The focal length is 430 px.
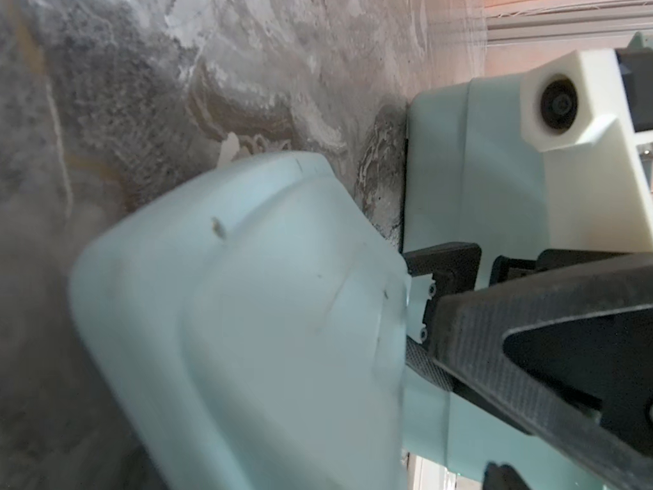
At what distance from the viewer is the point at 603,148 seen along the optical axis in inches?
5.32

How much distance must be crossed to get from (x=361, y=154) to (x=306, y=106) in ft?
0.197

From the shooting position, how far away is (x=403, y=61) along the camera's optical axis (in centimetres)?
27.8

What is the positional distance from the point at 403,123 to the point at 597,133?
162 mm

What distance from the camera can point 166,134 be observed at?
0.110 meters

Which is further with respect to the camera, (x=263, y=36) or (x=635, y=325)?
(x=263, y=36)

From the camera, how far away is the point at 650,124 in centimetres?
14.4

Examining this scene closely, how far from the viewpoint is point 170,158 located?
0.112 metres

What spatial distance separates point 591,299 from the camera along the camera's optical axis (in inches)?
4.12

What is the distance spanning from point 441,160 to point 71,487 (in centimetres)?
22.8

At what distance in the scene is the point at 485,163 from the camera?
0.803 feet

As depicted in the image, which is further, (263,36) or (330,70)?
(330,70)

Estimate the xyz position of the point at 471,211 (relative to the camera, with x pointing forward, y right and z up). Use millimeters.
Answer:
(247, 87, 19)

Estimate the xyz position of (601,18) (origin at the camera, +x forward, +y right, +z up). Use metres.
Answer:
(0.636, 0.442, 0.340)

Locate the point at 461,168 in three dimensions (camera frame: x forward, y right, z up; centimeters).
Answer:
(25.3, 8.3, 4.3)

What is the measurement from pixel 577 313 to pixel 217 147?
0.107 meters

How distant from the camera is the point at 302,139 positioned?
16.9 centimetres

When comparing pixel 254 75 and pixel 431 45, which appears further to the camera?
pixel 431 45

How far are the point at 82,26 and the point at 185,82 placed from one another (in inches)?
1.06

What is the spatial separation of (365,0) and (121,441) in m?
0.202

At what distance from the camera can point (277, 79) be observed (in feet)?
0.494

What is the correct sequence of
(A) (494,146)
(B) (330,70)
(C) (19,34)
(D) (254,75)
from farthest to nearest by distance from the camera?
(A) (494,146)
(B) (330,70)
(D) (254,75)
(C) (19,34)

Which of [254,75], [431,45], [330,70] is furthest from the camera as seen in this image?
[431,45]
